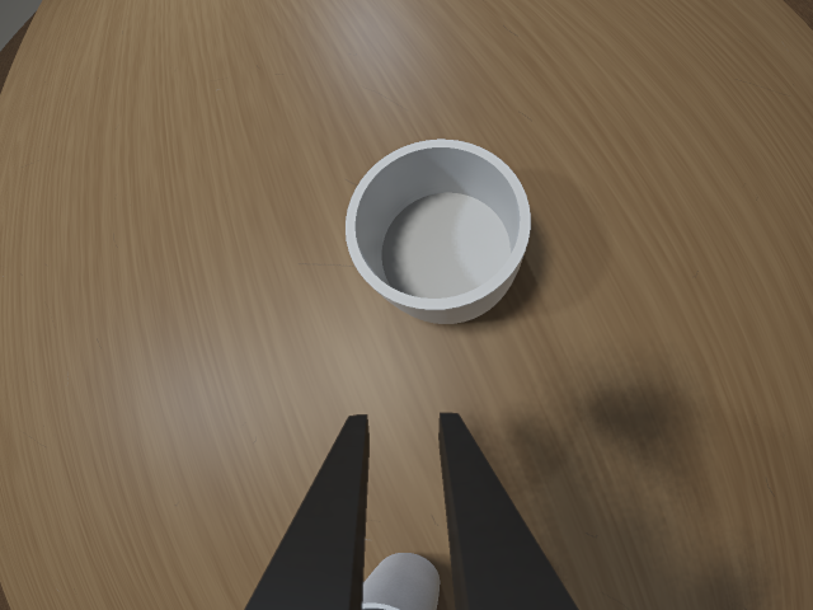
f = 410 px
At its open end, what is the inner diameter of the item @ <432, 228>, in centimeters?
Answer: 5.6 cm
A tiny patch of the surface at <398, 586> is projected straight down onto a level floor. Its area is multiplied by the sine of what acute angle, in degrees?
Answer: 1 degree
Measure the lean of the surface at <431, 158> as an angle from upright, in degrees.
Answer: 0 degrees
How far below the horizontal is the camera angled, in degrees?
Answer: 74 degrees
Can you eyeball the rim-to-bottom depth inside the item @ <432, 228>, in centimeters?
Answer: 3.4 cm
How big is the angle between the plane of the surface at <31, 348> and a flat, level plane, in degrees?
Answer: 0 degrees
